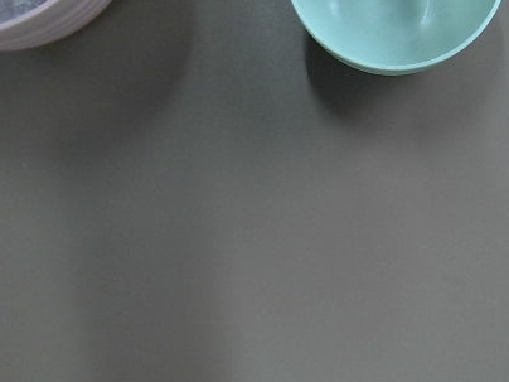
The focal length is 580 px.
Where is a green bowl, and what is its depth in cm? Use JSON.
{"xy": [392, 15], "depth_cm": 39.8}
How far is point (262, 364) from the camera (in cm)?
40.0
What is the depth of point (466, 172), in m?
0.402
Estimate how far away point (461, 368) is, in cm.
39.9
